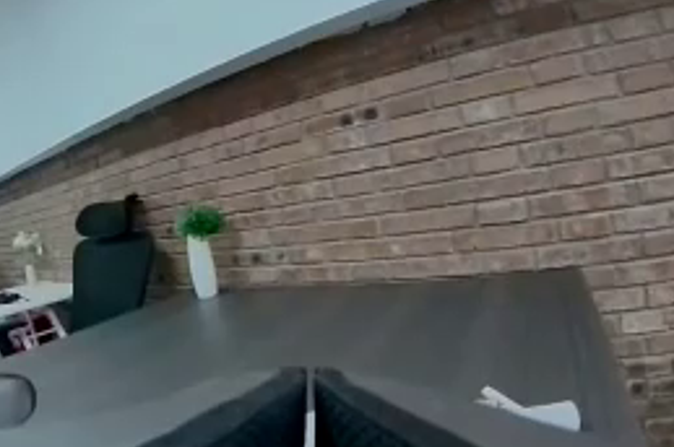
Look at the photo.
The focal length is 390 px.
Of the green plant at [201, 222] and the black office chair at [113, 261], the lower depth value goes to the green plant.
